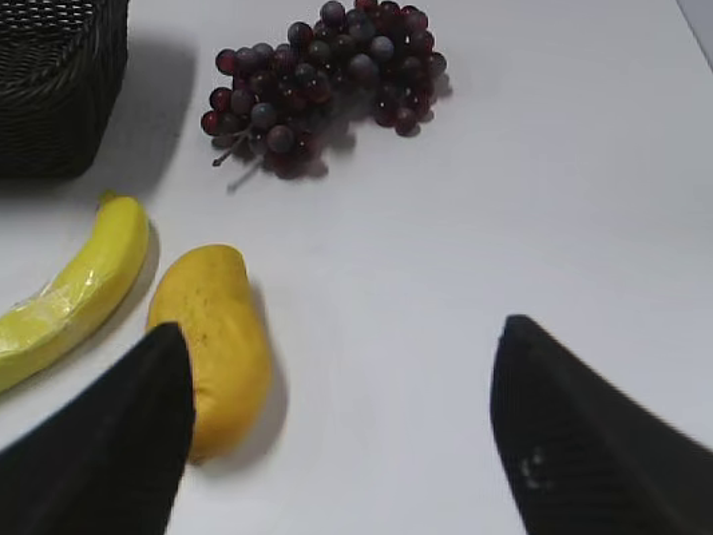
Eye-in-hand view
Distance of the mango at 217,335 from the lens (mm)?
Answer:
306 mm
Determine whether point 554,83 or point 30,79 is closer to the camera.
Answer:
point 30,79
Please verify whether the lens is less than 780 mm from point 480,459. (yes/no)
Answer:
yes
